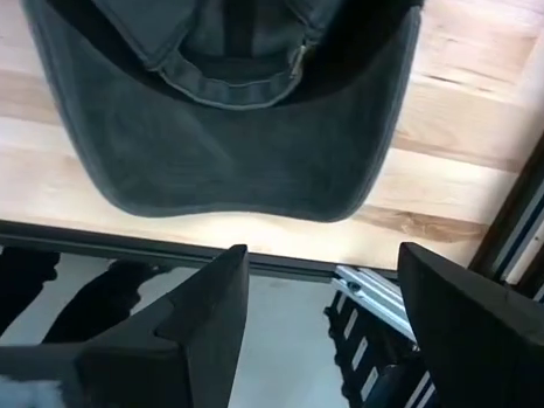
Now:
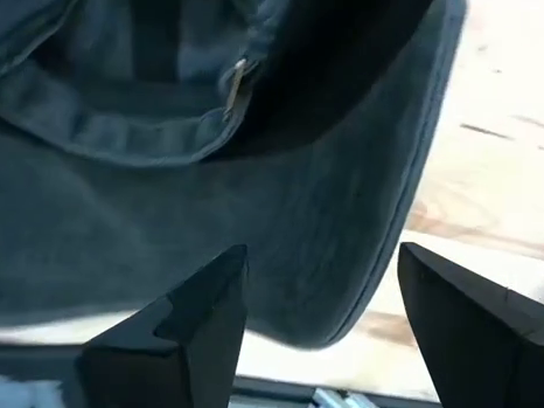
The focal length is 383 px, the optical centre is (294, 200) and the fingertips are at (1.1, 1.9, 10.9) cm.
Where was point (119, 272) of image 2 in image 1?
[214, 184]
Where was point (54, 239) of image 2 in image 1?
[180, 159]
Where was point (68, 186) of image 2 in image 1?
[192, 122]
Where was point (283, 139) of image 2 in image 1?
[319, 89]
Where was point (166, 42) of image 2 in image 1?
[246, 34]
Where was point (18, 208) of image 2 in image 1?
[165, 136]
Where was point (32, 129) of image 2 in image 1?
[180, 89]
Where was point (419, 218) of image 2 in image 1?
[404, 140]
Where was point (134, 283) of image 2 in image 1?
[224, 191]
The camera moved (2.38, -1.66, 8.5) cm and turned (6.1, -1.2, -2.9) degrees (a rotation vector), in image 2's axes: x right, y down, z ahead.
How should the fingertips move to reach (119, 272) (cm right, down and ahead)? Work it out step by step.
In image 1: (214, 184)
Lens distortion: small
Without the rotation = (214, 184) rotated by (-6.1, 1.2, 2.9) degrees = (222, 221)
Disparity in x = 222 - 119 = 103 px
Pixels from centre = 222 - 294 = -72 px
Depth = (focal length × move right - pixels from centre × move ahead) / disparity = (383 × 2.38 - (-72) × 8.5) / 103 = (911.54 - (-612)) / 103 = 1523.54 / 103 = 14.8 cm
Right of the camera = (x - centre x) × depth / focal length = (119 - 294) × 14.8 / 383 = -6.8 cm
Down from the camera = (y - centre y) × depth / focal length = (272 - 200) × 14.8 / 383 = 2.8 cm
From the fingertips = (right, down, depth) - fingertips = (-6.8, 2.8, 14.8) - (1.1, 1.9, 10.9) = (-7.9, 0.9, 3.9) cm
Between the fingers? no
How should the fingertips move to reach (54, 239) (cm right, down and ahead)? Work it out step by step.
In image 1: (180, 159)
Lens distortion: small
Without the rotation = (180, 159) rotated by (-6.1, 1.2, 2.9) degrees = (191, 195)
Disparity in x = 191 - 54 = 137 px
Pixels from centre = 191 - 294 = -103 px
Depth = (focal length × move right - pixels from centre × move ahead) / disparity = (383 × 2.38 - (-103) × 8.5) / 137 = (911.54 - (-875.5)) / 137 = 1787.04 / 137 = 13.0 cm
Right of the camera = (x - centre x) × depth / focal length = (54 - 294) × 13.0 / 383 = -8.1 cm
Down from the camera = (y - centre y) × depth / focal length = (239 - 200) × 13.0 / 383 = 1.3 cm
From the fingertips = (right, down, depth) - fingertips = (-8.1, 1.3, 13.0) - (1.1, 1.9, 10.9) = (-9.2, -0.6, 2.1) cm
Between the fingers? no
